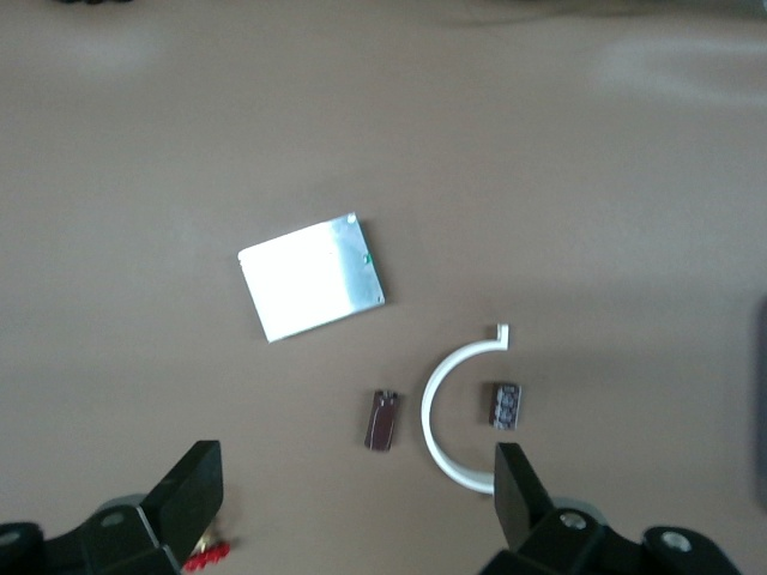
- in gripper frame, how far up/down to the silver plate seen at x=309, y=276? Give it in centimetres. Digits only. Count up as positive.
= 5
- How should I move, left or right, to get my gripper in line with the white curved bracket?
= right
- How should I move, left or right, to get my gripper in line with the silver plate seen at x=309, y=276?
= left
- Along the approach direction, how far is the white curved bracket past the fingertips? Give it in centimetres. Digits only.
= 34
